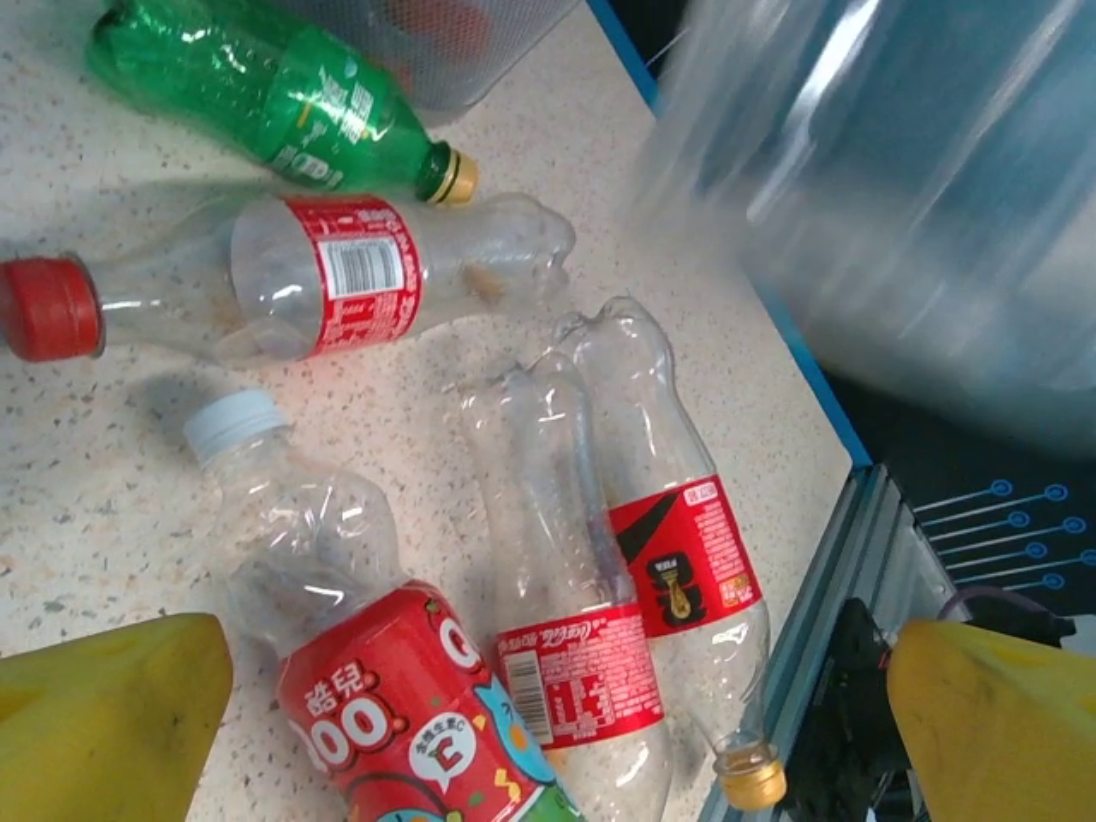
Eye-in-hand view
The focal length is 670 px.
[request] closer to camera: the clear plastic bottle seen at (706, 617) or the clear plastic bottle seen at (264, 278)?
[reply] The clear plastic bottle seen at (264, 278)
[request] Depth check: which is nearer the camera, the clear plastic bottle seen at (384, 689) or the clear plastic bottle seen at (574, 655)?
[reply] The clear plastic bottle seen at (384, 689)
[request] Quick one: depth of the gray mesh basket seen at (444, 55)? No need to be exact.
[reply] Roughly 328mm
